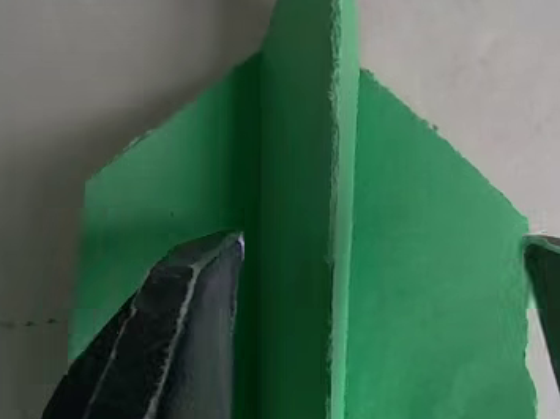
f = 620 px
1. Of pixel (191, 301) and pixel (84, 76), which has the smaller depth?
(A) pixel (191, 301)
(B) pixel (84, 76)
A
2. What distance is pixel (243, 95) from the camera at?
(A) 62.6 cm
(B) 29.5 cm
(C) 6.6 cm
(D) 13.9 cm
D
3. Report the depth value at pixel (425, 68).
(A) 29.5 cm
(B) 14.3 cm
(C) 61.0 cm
B
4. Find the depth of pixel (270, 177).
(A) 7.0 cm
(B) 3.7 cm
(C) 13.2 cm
C
